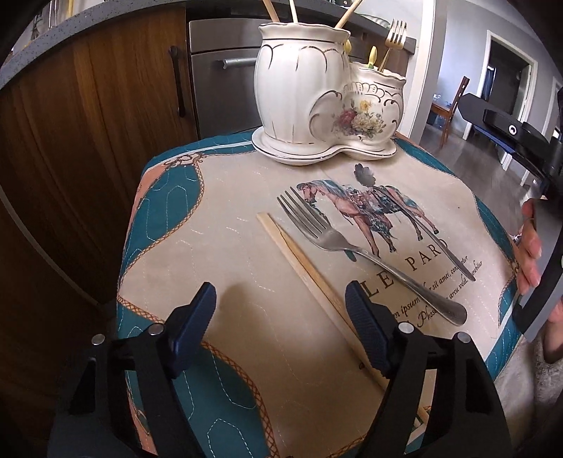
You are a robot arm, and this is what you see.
- How far is the white ceramic double utensil holder at [316, 102] from where the picture was taken?
- Around 15.8 cm
- How far do you reckon the white ceramic double utensil holder at [316, 102] is from the horse-print cloth at [210, 247]?
- Around 14.6 cm
- If I drew a straight line from the steel fork at [345, 243] to the flower-headed spoon at [366, 176], how long would it be?
- Around 10.4 cm
- which is deeper the flower-headed spoon at [366, 176] or the spot at pixel [248, 317]
- The flower-headed spoon at [366, 176]
